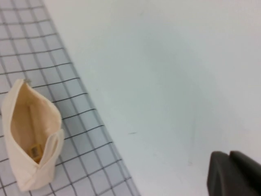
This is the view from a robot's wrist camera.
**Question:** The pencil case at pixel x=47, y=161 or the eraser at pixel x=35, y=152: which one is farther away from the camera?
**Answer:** That would be the eraser.

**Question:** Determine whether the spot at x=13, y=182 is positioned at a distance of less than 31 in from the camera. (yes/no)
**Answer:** Yes.

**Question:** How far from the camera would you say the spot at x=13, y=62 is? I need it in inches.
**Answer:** I'd estimate 24 in.

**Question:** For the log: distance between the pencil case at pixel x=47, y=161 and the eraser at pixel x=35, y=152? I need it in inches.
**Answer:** Somewhere around 4 in.

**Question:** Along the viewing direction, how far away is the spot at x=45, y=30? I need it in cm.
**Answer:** Somewhere near 69 cm.

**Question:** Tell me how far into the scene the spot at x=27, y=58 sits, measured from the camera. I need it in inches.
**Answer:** About 25 in from the camera.

